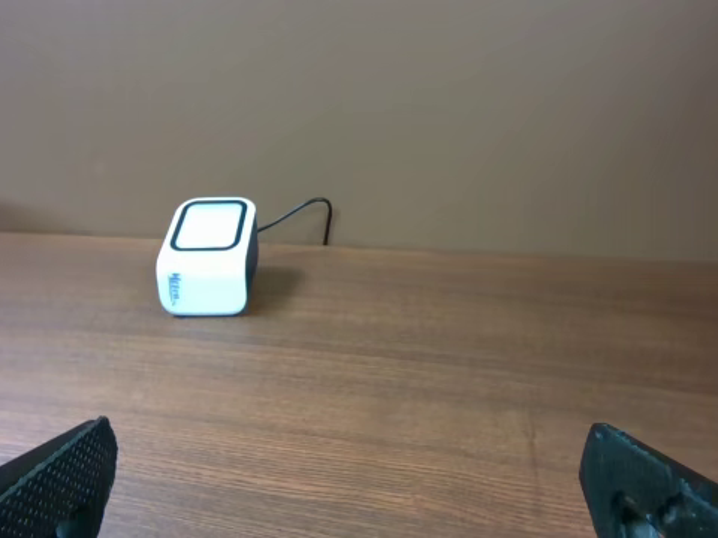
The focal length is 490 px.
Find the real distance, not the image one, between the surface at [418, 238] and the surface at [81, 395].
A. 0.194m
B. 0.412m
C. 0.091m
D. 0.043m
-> B
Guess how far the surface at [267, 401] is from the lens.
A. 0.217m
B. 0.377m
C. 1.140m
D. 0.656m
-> B
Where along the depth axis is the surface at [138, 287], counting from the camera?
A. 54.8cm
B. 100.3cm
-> A
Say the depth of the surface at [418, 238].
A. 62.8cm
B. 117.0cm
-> A
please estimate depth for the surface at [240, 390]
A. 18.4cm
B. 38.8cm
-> B
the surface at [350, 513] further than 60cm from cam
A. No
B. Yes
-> A
